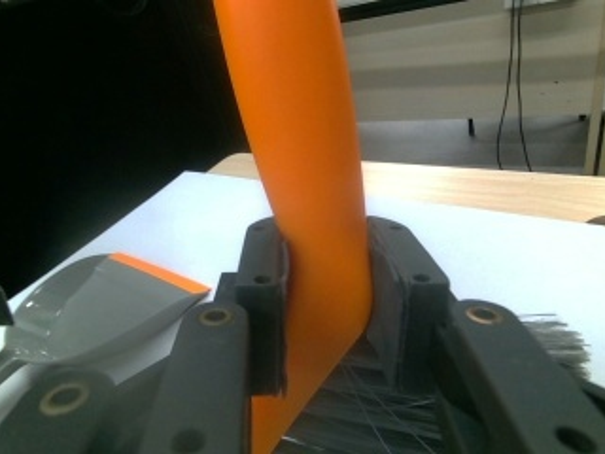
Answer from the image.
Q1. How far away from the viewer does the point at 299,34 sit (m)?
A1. 0.074 m

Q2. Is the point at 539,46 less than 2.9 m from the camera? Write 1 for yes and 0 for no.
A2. 1

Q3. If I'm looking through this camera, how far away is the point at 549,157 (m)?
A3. 1.468 m

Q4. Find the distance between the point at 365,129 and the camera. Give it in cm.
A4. 212.9 cm

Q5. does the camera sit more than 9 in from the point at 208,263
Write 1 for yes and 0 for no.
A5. 1

